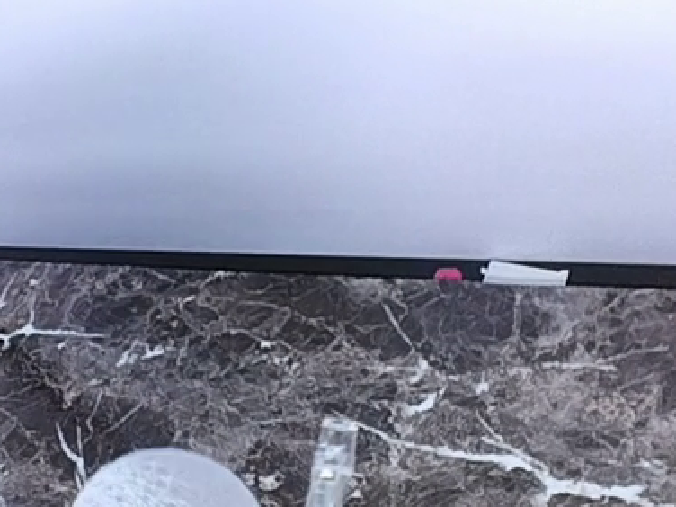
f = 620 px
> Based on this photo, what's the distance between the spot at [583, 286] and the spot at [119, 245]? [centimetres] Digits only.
43.9
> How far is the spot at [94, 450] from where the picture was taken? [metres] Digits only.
0.416
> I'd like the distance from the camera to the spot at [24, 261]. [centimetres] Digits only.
61.2
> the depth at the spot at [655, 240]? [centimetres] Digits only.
40.2
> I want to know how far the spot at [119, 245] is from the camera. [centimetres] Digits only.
60.1
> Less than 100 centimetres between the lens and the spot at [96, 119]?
Yes.
